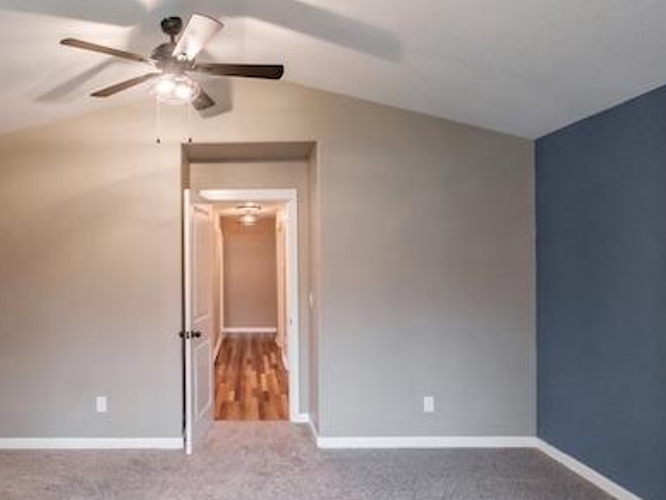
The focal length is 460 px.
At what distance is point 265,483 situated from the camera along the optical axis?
2.88m

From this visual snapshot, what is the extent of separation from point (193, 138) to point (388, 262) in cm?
181

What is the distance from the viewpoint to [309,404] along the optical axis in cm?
404

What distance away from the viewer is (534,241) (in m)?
3.86

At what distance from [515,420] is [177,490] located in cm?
259

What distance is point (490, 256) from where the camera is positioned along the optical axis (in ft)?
12.5

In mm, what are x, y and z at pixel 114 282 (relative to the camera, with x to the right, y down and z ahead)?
(-1729, 259, 3327)

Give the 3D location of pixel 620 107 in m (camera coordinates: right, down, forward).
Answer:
(1.63, -0.83, 3.04)

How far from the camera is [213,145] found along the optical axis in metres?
3.50

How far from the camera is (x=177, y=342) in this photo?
3409mm

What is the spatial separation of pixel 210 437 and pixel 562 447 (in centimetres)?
258

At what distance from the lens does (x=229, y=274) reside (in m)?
9.42

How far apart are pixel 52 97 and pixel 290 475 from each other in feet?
10.1

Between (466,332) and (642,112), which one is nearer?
(642,112)

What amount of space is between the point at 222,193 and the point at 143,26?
5.62ft

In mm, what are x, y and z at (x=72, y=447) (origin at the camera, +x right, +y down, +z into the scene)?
(-2017, 1537, 3201)

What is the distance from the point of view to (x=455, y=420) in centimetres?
373

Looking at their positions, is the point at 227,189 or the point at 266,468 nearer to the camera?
the point at 266,468

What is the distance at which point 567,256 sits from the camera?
11.5 feet

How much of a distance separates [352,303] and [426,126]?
149 centimetres
